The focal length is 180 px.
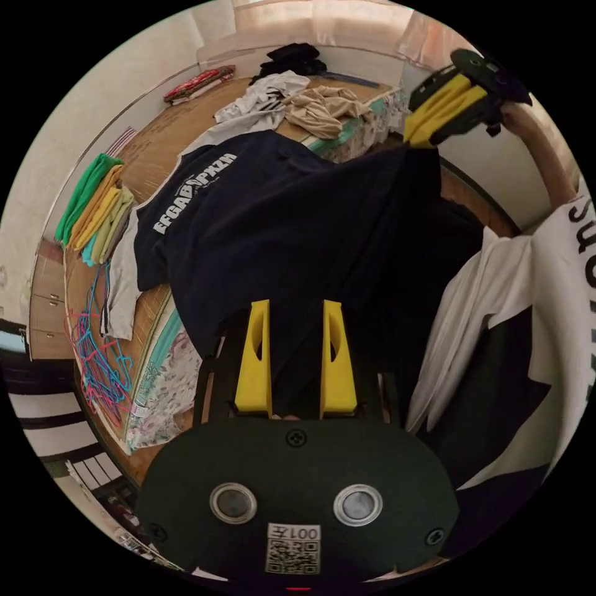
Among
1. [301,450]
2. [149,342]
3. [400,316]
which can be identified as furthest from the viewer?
[149,342]

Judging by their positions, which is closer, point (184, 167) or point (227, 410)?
point (227, 410)

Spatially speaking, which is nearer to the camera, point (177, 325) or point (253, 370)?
point (253, 370)

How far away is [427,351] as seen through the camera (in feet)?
0.419

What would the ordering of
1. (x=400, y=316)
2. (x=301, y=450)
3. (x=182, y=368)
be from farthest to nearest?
(x=182, y=368) → (x=400, y=316) → (x=301, y=450)

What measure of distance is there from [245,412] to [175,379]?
50.7cm

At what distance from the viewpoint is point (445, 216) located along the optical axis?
15.5cm

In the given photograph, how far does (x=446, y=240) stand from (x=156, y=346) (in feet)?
1.761

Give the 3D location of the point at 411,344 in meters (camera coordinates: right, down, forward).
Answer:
(0.105, 0.041, 0.143)

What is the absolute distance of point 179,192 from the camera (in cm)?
34.2

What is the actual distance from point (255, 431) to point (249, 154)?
1.649ft

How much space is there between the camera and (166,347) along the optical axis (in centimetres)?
32.0

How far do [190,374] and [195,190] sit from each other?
53.1cm

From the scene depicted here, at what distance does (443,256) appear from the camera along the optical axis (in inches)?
6.01

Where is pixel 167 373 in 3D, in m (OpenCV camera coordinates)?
(-0.347, 0.186, 0.349)

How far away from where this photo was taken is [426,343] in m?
0.137

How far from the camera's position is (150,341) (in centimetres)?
29.3

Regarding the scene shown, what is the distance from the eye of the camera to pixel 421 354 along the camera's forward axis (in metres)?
0.135

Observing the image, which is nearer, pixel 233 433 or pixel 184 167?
pixel 233 433

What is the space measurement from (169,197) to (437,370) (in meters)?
0.626

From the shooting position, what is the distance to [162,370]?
330mm

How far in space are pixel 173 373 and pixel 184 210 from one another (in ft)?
1.342

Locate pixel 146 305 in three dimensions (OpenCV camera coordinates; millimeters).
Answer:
(-352, 8, 302)
